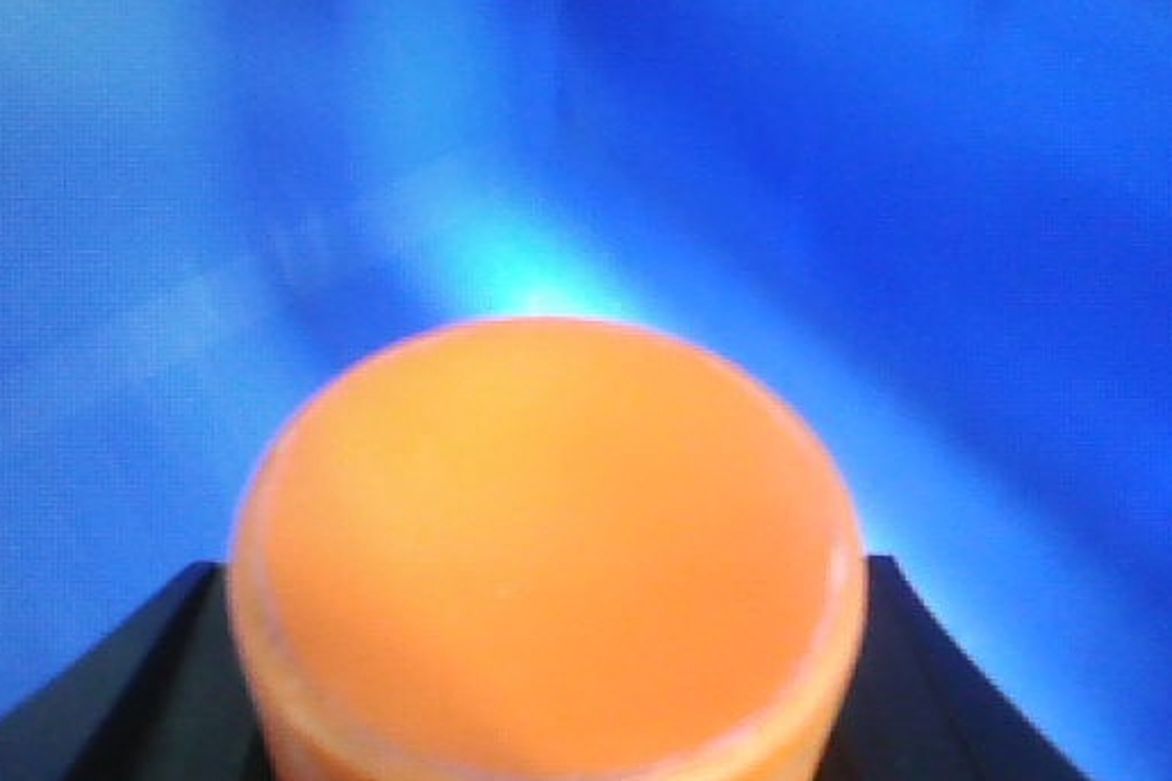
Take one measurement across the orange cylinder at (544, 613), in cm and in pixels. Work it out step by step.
True size ≈ 4.5 cm
Opposite edges: (230, 613), (865, 613)
Size in the image = 865 − 230 = 635 px
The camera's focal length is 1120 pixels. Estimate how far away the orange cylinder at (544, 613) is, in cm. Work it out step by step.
Distance from the camera = focal length × true size ÷ size in the image = 1120 × 4.5 ÷ 635 = 7.9 cm
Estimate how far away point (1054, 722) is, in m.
0.288
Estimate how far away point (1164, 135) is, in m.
0.233
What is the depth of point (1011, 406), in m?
0.317
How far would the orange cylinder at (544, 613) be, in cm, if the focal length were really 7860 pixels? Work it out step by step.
Distance from the camera = focal length × true size ÷ size in the image = 7860 × 4.5 ÷ 635 = 55.7 cm
